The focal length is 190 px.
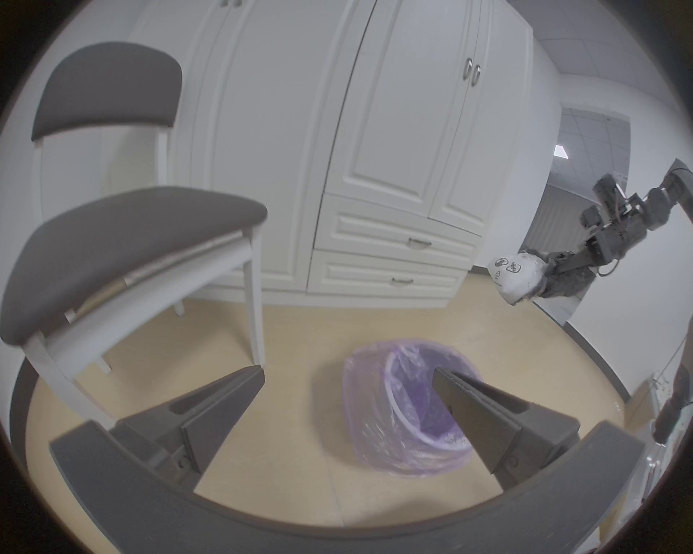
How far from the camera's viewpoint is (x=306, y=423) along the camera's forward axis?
1.255 ft

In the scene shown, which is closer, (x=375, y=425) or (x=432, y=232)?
(x=375, y=425)

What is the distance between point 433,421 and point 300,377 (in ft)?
1.205

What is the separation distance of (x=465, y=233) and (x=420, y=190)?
1.074 ft

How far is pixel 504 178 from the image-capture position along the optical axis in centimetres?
62.6

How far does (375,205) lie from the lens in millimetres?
586

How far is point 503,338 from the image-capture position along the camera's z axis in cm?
86.3

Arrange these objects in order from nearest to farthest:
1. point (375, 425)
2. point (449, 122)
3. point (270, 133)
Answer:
point (375, 425) < point (270, 133) < point (449, 122)

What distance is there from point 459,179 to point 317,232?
1.881 feet

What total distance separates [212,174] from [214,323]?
479 mm

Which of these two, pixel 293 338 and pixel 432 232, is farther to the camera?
pixel 432 232

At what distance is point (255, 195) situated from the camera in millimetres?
485

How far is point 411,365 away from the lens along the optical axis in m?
0.335

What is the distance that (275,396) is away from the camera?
0.422 m

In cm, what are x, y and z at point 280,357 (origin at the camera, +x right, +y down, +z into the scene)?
(-20.3, 24.5, 52.9)

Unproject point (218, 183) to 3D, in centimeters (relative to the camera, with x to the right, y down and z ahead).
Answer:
(-36.5, -27.2, 43.6)

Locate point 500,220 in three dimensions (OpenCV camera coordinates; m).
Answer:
(1.524, -0.571, 1.473)

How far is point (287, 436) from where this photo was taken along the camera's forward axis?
34.2 centimetres

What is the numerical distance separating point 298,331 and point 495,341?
101.5 cm

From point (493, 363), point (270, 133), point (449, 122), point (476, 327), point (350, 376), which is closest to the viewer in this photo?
point (350, 376)

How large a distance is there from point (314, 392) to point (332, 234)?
0.482 meters

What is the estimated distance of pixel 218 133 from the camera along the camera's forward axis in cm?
36.1

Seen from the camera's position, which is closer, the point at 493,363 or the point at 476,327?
the point at 493,363
